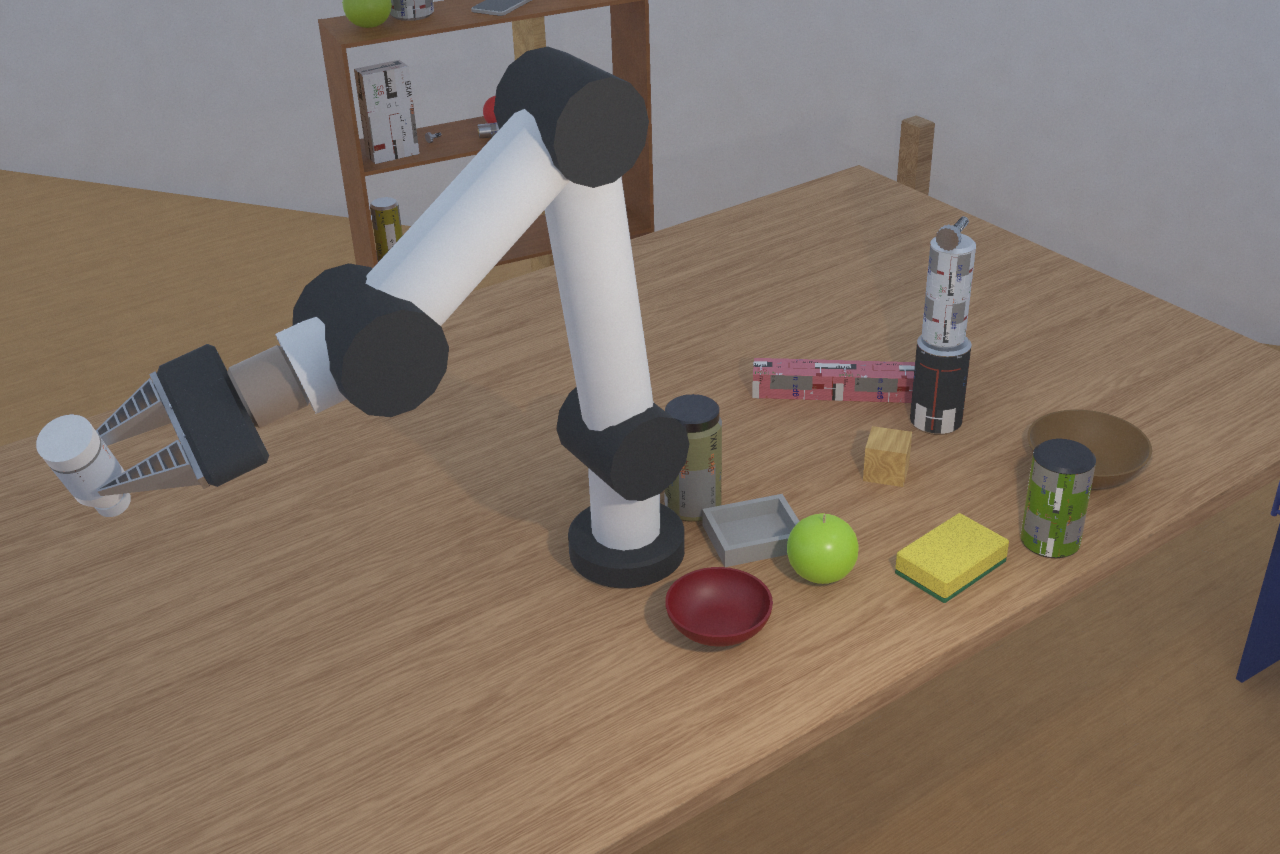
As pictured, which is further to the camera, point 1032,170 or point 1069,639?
point 1032,170

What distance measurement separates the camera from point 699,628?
145.1 centimetres

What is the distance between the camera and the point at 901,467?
164.5 cm

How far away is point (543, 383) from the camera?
6.180ft

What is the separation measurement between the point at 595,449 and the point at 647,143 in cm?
135.9

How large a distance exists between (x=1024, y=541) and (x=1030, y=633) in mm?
1288

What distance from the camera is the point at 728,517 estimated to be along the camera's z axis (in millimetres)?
1602

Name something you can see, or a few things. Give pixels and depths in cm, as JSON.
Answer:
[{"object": "sponge", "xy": [951, 557], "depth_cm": 149.7}, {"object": "can", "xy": [939, 387], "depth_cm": 170.8}]

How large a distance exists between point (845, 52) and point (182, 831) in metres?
2.931

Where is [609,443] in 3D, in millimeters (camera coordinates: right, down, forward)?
(-31, 17, 1418)

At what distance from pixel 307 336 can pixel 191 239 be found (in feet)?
11.472

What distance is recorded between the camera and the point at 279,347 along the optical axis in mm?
1176

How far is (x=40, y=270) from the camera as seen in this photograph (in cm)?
426.4

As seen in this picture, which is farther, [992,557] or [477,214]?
[992,557]

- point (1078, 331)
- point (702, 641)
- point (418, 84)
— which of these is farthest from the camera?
point (418, 84)

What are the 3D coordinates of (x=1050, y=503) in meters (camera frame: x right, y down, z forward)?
(0.445, 0.083, 1.497)

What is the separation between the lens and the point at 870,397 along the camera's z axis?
1.817m

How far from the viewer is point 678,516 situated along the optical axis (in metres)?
1.569
